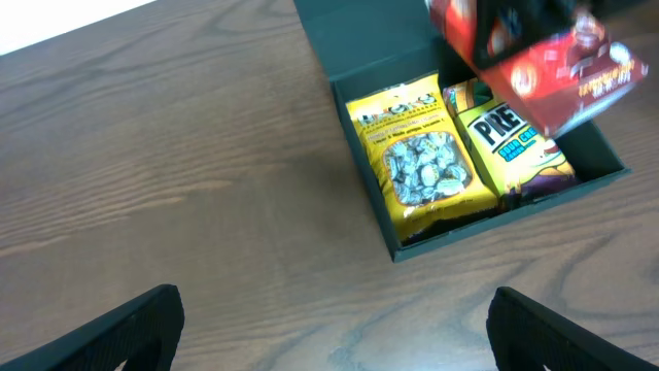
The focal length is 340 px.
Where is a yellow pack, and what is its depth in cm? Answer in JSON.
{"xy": [434, 189], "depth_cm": 33.5}
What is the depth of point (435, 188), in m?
0.335
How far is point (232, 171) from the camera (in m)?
0.411
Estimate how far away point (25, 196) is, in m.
0.446
